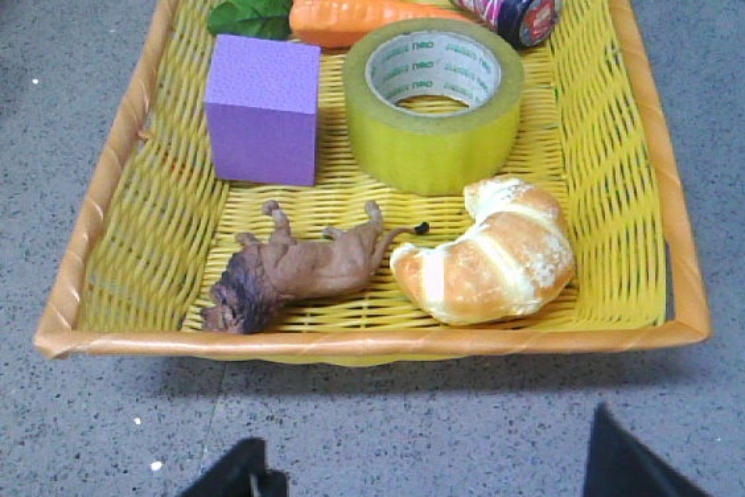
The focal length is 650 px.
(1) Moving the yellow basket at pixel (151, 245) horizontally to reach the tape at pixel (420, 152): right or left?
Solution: Right
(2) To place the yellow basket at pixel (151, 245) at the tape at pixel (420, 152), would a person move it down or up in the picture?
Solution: Up
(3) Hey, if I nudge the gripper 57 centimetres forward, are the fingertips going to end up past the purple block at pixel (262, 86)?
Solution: Yes
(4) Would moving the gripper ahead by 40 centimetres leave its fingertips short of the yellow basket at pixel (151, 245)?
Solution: No
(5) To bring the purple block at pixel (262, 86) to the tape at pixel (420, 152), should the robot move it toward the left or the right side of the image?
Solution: Right
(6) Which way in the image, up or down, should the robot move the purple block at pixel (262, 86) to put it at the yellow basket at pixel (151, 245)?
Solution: Down
